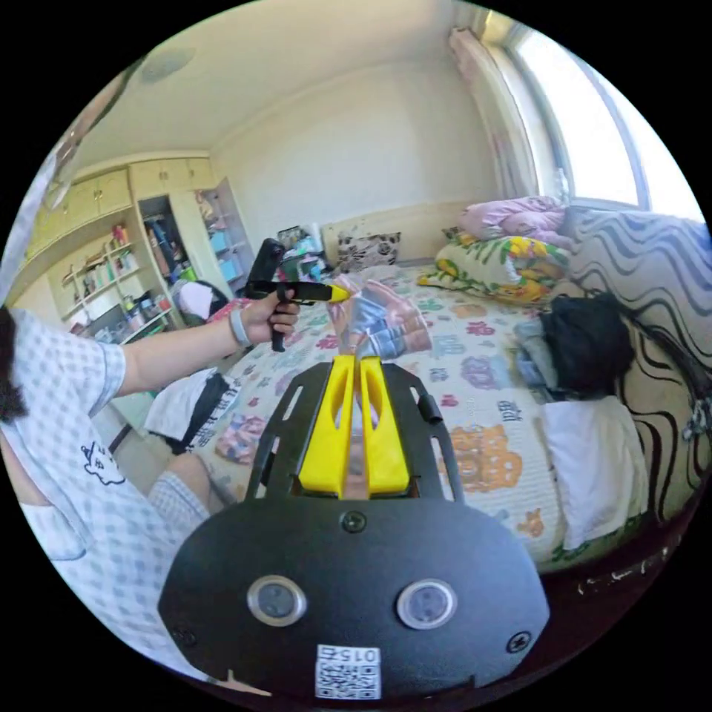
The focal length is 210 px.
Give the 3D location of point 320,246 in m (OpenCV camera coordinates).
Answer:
(-0.399, -1.341, 2.260)

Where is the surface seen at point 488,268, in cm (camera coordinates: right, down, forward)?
(76.9, -52.6, 99.0)

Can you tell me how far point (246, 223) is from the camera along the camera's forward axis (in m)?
2.40

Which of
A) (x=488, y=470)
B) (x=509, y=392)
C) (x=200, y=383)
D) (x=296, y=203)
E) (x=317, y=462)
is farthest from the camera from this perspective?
(x=296, y=203)

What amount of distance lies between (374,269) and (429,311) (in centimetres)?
103.0

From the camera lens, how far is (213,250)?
2291mm

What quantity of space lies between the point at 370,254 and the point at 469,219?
1042 millimetres

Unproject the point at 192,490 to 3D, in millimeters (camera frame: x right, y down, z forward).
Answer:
(-497, 401, 458)

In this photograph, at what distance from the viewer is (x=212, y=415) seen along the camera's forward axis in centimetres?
77.6

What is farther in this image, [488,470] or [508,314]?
[508,314]

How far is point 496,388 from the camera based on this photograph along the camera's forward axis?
59.3 cm

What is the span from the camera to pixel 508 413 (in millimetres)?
508

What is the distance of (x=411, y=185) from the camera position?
1.76 meters

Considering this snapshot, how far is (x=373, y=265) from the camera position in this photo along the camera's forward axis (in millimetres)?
2057

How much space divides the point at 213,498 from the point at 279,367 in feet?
2.16

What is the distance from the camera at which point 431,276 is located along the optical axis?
4.947ft

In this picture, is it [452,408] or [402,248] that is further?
[402,248]

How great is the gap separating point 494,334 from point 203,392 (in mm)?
1309

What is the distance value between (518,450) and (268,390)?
3.042 feet

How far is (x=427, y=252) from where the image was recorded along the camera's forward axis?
2.10 metres

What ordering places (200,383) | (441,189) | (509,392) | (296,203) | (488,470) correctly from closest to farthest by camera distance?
(488,470)
(509,392)
(200,383)
(441,189)
(296,203)

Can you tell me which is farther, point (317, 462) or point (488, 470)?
point (488, 470)

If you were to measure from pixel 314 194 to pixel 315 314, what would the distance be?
1766 millimetres
